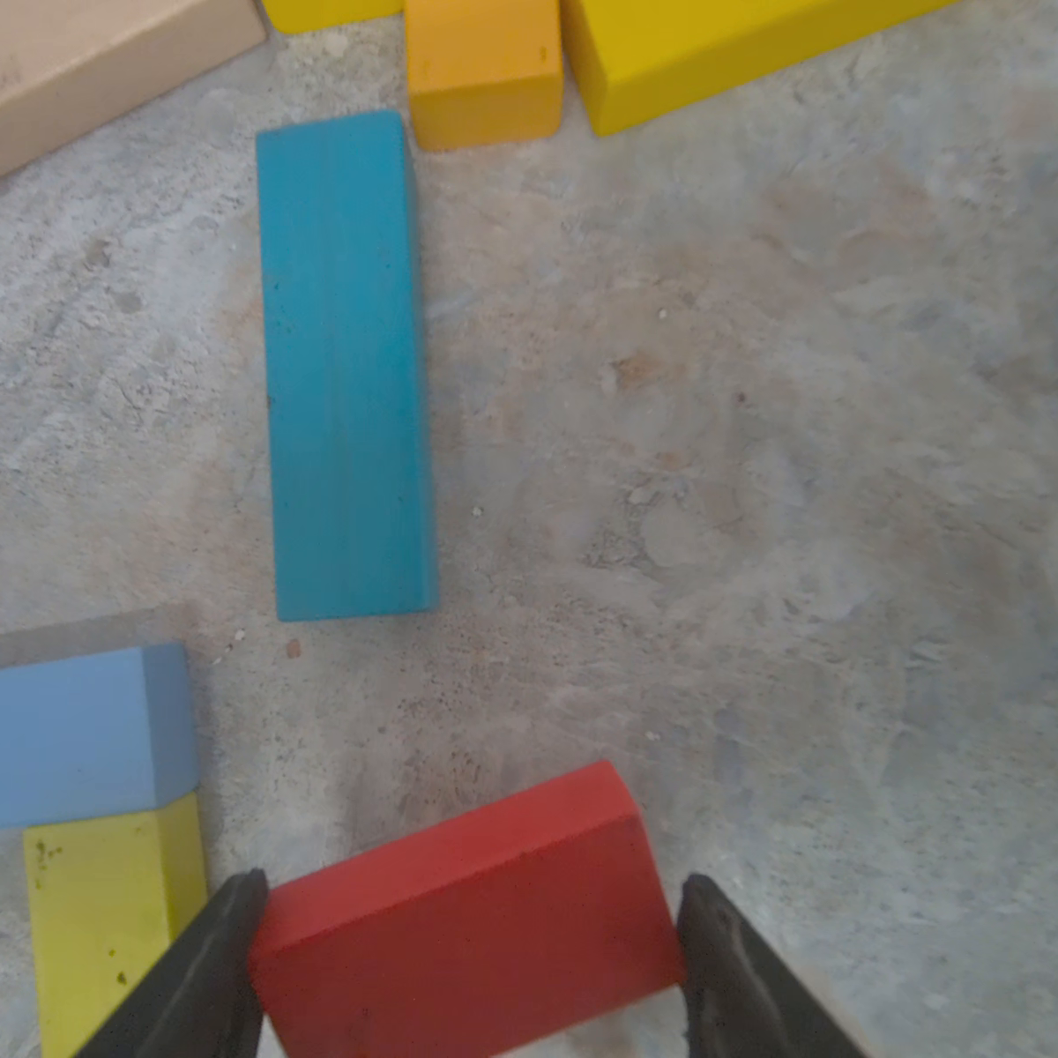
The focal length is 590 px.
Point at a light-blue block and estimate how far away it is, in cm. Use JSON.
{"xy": [340, 236], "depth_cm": 11.3}
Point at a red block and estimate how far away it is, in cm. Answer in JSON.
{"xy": [487, 931], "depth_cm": 8.2}
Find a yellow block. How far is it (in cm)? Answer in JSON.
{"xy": [116, 872], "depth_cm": 11.2}
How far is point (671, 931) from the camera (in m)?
0.084
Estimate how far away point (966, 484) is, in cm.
11.3
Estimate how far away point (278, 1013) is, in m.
0.082
